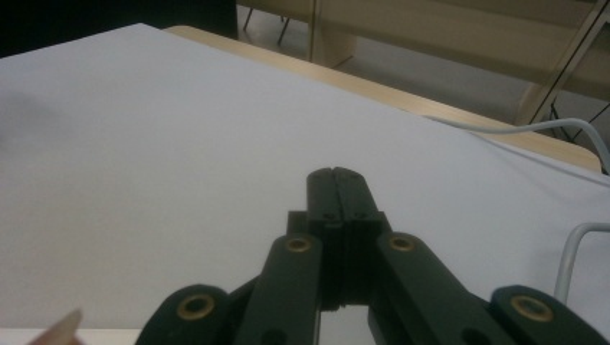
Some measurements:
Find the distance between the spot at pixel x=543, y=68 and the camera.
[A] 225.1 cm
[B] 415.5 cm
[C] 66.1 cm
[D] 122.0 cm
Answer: [D] 122.0 cm
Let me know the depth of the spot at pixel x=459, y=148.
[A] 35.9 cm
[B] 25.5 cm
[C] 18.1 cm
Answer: [A] 35.9 cm
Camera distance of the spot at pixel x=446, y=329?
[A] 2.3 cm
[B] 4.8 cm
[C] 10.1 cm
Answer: [B] 4.8 cm
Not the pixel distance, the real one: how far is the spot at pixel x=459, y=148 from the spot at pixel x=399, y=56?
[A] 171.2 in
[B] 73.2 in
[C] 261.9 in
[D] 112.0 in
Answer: [B] 73.2 in
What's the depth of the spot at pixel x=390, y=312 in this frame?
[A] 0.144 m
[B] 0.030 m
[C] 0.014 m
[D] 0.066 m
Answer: [D] 0.066 m
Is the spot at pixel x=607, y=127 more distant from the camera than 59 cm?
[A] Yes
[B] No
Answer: [A] Yes
